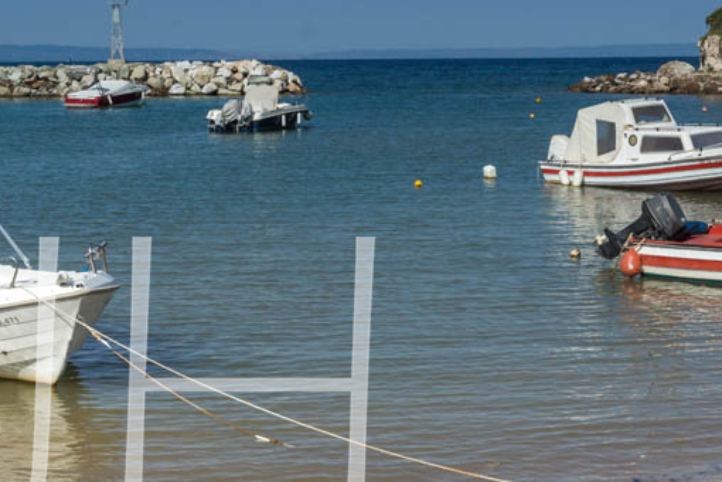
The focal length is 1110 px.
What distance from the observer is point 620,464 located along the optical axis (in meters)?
11.1

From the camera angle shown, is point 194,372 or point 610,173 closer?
point 194,372

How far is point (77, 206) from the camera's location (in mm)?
31666

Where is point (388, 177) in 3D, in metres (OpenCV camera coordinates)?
(0.96, -2.18, 38.26)

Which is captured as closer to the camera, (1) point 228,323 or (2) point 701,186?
(1) point 228,323

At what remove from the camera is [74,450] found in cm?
1193

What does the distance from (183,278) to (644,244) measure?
8512 mm

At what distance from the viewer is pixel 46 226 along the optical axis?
91.4ft

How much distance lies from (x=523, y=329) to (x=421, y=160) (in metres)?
27.8

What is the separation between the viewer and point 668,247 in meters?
19.7

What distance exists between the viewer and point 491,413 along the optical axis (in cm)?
1279

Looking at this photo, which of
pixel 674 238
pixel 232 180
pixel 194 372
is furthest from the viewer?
pixel 232 180

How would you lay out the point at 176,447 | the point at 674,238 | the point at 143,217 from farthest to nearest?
the point at 143,217 → the point at 674,238 → the point at 176,447

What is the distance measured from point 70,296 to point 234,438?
2.68 metres

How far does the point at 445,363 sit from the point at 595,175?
62.8 feet

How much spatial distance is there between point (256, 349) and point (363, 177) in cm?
2295

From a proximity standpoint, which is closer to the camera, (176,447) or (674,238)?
(176,447)

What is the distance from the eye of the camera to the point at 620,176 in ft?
106

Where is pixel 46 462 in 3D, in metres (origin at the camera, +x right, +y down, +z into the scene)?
(-3.27, 2.30, 11.64)

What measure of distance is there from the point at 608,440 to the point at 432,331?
202 inches

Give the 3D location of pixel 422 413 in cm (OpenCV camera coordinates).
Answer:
(71, 198, 1285)

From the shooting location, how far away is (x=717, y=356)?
15.2 meters

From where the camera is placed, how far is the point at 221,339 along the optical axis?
53.7 feet
